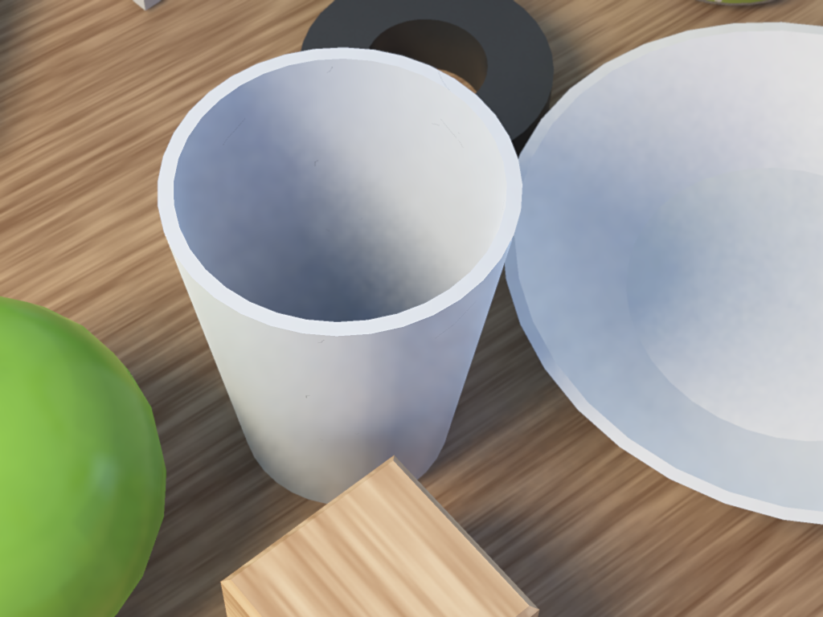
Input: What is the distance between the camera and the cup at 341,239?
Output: 14.6 in
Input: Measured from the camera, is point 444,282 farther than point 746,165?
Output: no
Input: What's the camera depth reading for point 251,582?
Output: 12.4 in
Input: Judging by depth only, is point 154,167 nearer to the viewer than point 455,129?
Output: no
